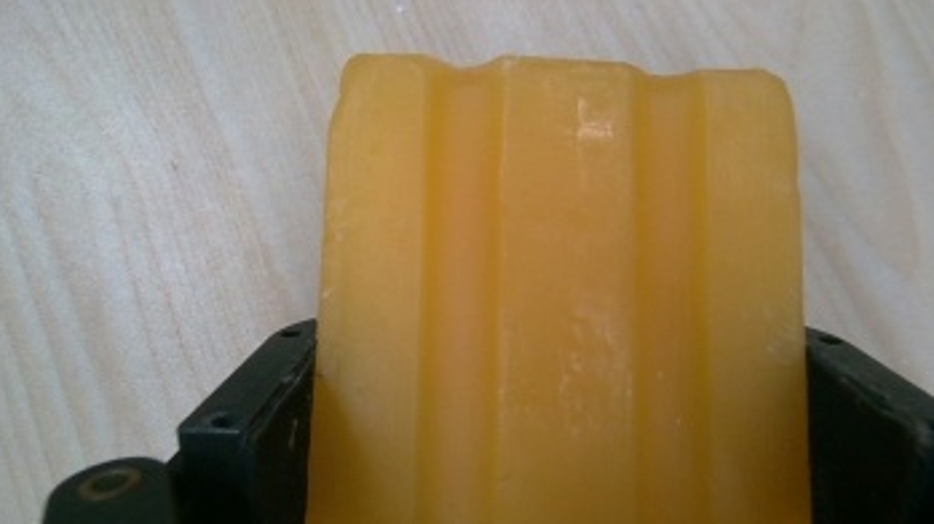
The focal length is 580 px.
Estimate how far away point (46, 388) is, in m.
0.12
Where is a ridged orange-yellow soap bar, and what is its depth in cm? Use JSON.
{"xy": [560, 421], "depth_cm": 7.8}
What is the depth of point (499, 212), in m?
0.08
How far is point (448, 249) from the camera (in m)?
0.08
